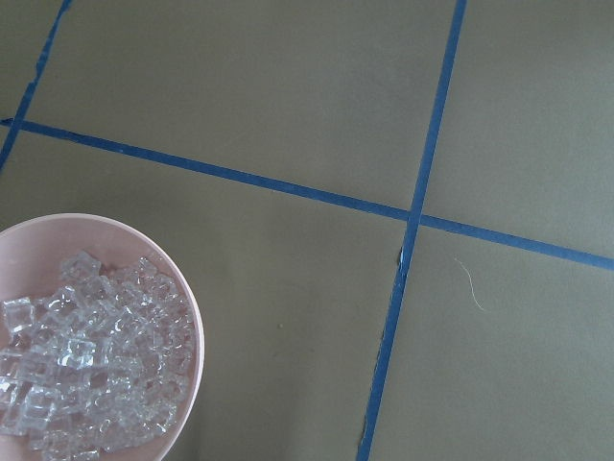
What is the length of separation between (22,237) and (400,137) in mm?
332

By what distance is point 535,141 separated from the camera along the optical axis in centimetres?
42.5

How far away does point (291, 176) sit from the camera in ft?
1.393

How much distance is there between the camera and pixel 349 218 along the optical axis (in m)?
0.416

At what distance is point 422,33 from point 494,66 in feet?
0.260

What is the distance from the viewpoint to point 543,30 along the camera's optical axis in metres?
0.448

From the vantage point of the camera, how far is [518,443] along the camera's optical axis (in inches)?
14.78

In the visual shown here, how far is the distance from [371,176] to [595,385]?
268mm

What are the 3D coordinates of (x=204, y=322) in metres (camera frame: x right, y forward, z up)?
(-0.093, 0.401, -0.084)

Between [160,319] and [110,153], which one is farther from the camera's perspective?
[110,153]

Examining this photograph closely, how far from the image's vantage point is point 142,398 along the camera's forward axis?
351mm

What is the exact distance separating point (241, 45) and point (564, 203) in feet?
1.149

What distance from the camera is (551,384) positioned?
38.4 centimetres

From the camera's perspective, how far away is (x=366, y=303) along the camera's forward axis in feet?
1.314

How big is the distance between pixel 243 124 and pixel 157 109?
0.287 ft

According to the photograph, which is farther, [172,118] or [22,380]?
[172,118]

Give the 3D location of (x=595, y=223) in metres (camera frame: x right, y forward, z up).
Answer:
(0.265, 0.409, 0.005)

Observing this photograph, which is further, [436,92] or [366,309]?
[436,92]

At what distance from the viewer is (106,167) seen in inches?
16.98

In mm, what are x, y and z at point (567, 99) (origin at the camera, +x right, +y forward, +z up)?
(253, 433, 127)

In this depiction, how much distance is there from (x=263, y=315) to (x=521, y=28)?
0.384 m
